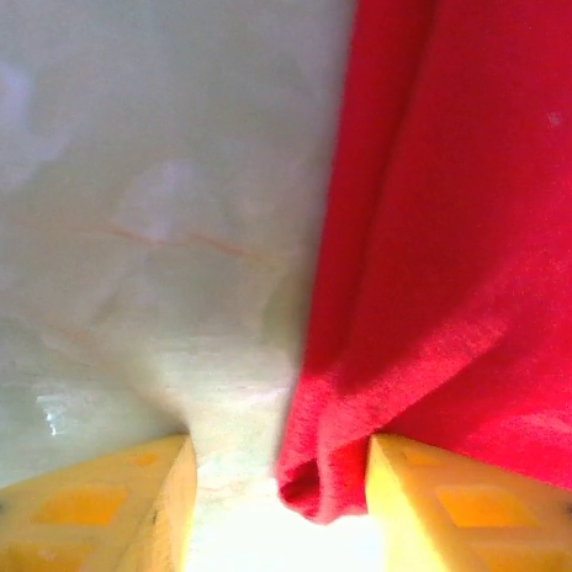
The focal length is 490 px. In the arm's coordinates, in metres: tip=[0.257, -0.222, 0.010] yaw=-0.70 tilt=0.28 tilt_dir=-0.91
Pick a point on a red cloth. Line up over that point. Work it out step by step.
Red cloth: pixel (490, 313)
Going straight down, the gripper lands at: (280, 427)
Offset right in the picture ≈ 0.032 m
Offset up in the picture ≈ 0.029 m
Picture right, in the arm's axes = (cos(yaw), sin(yaw)) = (cos(-0.70), sin(-0.70)) = (0.765, -0.644)
Picture up, in the arm's axes = (-sin(yaw), cos(yaw)) = (0.644, 0.765)
Move = offset right * picture right + offset up * picture up = 0.032 * (0.765, -0.644) + 0.029 * (0.644, 0.765) = (0.043, 0.002) m
New position = tip + move = (0.257, -0.222) + (0.043, 0.002) = (0.300, -0.220) m
Distance to move = sqrt(0.043^2 + 0.002^2) = 0.043 m
Lined up before the move (within 0.02 m)? 0.043 >= 0.02, so no
